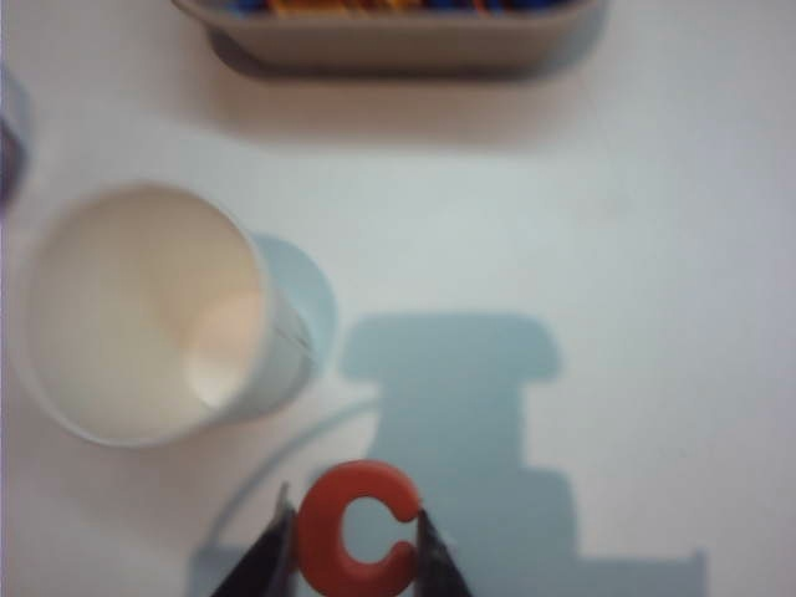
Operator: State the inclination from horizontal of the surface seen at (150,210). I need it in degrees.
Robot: 77
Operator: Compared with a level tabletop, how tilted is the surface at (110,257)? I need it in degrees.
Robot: 81
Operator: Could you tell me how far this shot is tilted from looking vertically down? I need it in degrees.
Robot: 15
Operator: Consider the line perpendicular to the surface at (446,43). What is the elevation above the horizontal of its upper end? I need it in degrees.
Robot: 16
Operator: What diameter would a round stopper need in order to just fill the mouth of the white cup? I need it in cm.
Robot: 6.9
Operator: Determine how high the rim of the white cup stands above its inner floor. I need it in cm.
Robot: 8.2
